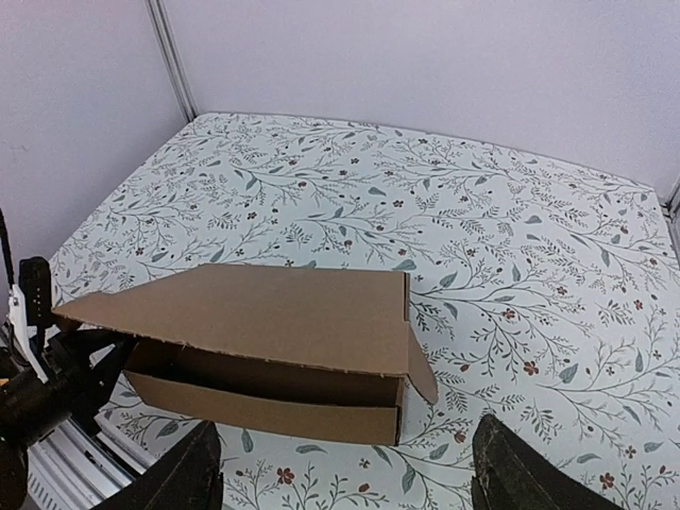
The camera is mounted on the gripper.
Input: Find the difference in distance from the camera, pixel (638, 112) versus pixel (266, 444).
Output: approximately 4.8 inches
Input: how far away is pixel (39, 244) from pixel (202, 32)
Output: approximately 24.0 inches
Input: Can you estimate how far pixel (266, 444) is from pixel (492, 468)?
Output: approximately 12.6 inches
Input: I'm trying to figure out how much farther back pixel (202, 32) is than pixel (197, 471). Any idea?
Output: approximately 25.0 inches
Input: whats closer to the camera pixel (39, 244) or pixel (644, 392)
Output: pixel (644, 392)
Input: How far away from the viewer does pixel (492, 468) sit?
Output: approximately 3.1 inches
